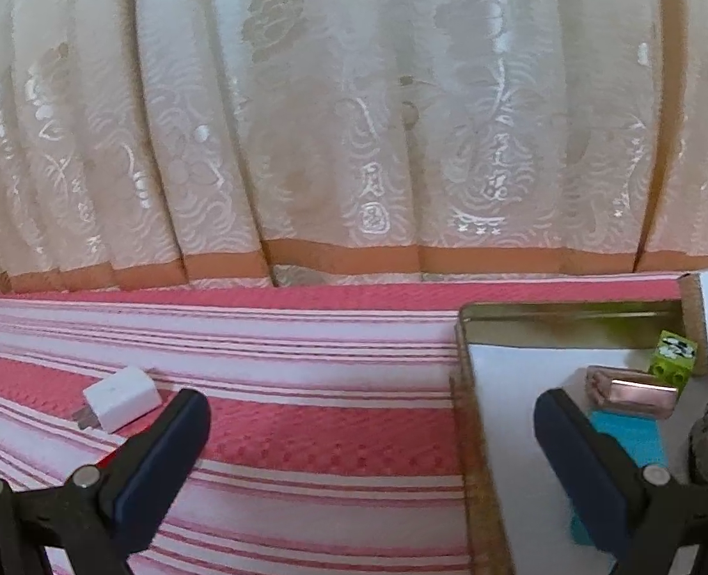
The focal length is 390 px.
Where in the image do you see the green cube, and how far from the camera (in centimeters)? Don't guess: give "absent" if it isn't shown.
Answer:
672,355, 19.1 cm
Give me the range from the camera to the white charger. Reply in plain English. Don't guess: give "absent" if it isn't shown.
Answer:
Looking through the camera, the white charger is about 20.8 cm away.
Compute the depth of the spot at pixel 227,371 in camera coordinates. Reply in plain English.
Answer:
Relative to the camera, the spot at pixel 227,371 sits at a depth of 27.1 cm.
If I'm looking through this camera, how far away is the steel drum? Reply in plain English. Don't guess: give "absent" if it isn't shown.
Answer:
absent
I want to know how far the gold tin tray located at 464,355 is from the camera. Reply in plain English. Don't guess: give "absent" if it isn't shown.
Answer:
Looking through the camera, the gold tin tray located at 464,355 is about 19.6 cm away.
